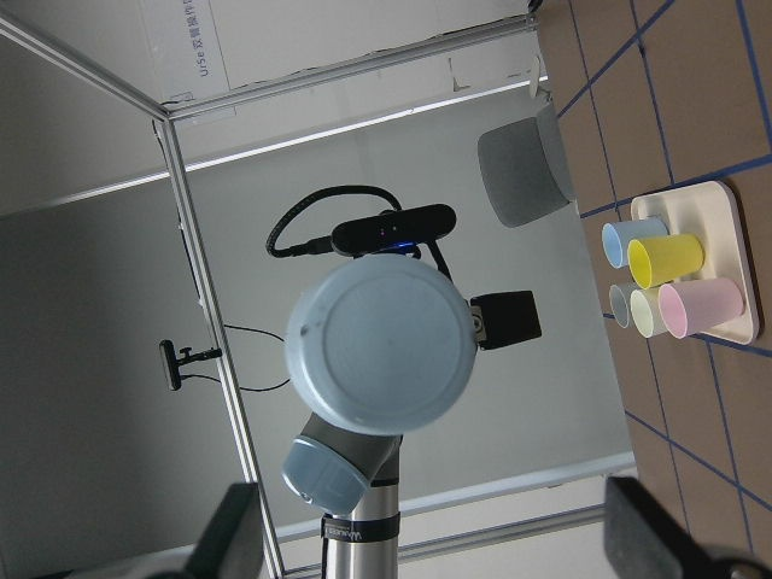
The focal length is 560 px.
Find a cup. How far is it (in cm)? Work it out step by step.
Location: (692, 306)
Edges: (693, 280), (709, 328)
Size in the image = sqrt((709 - 693)**2 + (328 - 280)**2) = 51 px
True size ~ 6.8 cm
Depth = focal length * true size / size in the image = 560 * 6.8 / 51 = 74.7 cm
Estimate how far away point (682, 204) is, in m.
0.83
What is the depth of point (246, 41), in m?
2.37
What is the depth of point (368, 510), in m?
0.55
